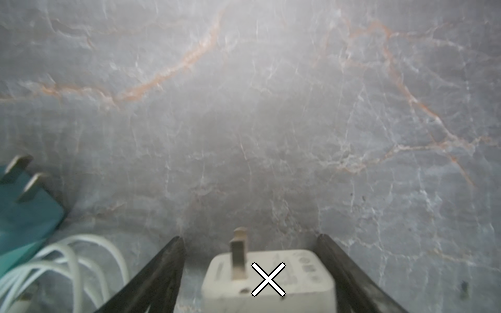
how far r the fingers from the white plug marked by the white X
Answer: 2.5 centimeters
